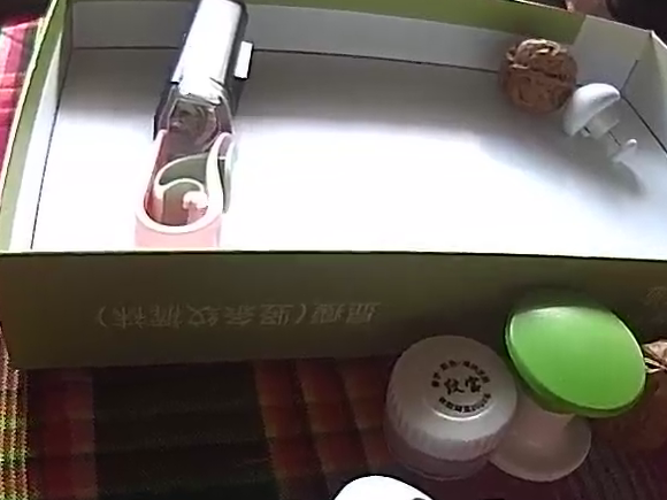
To move the walnut near <539, 76> away from the middle of the image, do I slide it right or left?
right
With a depth crop keeping only points farther than some threshold, which of the white jar near <453, 404> or the walnut near <539, 76> could be kept while the other is removed?
the walnut
Suppose a calibration error shifted a marker from the white jar near <453, 404> to the pink clip near <183, 202>. In which direction is the shift, left or right?
left
If a pan meant to centre the small white knob near <593, 113> went the wrong way, which edge of the view would the small white knob near <593, 113> drift toward, left or right?
right
